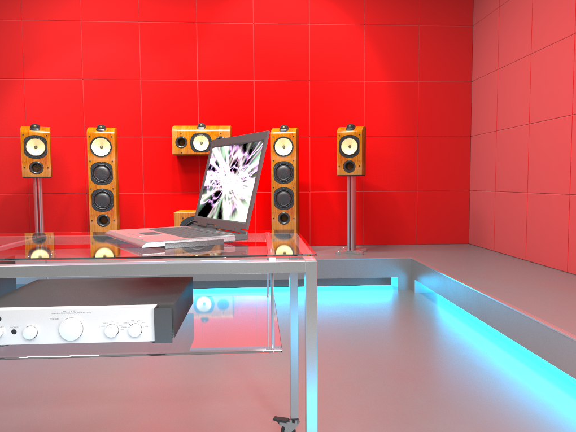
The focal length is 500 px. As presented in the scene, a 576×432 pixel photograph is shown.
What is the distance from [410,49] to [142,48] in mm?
2400

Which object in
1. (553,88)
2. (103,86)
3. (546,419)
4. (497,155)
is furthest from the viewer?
(103,86)

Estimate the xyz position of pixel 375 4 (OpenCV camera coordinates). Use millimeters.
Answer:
(790, -1904, 4504)

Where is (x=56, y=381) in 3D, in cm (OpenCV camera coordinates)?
(-99, 71, 213)

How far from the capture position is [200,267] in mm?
1049

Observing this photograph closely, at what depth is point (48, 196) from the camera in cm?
444

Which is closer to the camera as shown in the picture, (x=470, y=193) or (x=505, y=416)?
(x=505, y=416)

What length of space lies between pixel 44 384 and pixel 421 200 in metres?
3.51

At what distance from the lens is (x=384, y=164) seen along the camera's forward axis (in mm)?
4607

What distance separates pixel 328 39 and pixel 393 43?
59cm

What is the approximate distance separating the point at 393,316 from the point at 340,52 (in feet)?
8.28

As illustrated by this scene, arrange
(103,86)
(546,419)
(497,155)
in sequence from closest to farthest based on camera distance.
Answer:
(546,419) → (497,155) → (103,86)

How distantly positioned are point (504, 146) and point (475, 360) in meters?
2.23

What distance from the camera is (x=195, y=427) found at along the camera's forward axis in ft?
5.67

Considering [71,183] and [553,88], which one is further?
[71,183]

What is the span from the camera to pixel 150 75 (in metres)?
4.43

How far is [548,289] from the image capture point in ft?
8.90

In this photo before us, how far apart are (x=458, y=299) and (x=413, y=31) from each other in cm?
268

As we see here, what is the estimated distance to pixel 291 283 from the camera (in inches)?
62.8

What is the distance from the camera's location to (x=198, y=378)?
216cm

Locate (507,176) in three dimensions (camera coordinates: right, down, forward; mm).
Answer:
(1738, -312, 3960)

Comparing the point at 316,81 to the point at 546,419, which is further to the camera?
the point at 316,81

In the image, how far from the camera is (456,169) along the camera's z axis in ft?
15.3
